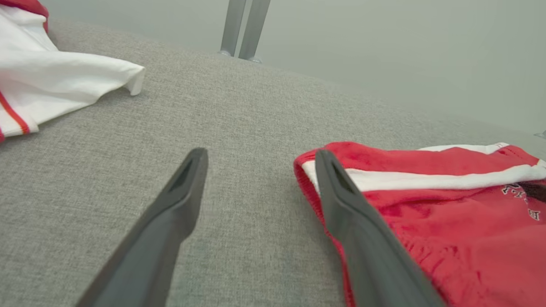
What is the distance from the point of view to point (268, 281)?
0.464 feet

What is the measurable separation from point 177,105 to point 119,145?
6.1 centimetres

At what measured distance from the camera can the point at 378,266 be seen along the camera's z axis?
0.225ft

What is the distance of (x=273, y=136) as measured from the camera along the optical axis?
22.1cm

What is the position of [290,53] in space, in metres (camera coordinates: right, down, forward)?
(0.040, -0.234, 0.624)

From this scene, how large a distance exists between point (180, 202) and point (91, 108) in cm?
15.5

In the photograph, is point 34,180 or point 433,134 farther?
point 433,134

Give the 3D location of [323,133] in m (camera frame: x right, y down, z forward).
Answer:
(0.045, -0.018, 0.246)

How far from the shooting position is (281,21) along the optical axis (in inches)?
22.45

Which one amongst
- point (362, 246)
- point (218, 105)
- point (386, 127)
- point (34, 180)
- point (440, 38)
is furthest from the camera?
point (440, 38)

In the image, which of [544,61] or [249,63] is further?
[544,61]

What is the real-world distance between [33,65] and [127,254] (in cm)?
16.2

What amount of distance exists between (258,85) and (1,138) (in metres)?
0.210

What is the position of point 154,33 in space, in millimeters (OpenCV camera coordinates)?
(-255, -259, 552)

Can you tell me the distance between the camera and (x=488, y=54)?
667 mm

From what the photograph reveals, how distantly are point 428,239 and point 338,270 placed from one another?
56 mm

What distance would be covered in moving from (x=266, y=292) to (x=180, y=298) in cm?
4.2

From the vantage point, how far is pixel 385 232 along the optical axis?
2.95 inches

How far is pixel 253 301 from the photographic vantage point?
0.133 m

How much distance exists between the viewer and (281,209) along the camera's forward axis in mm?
174

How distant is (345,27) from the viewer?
591 millimetres

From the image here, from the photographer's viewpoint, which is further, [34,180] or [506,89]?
[506,89]

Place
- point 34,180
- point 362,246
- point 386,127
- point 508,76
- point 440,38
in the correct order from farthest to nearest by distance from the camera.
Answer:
point 508,76 → point 440,38 → point 386,127 → point 34,180 → point 362,246
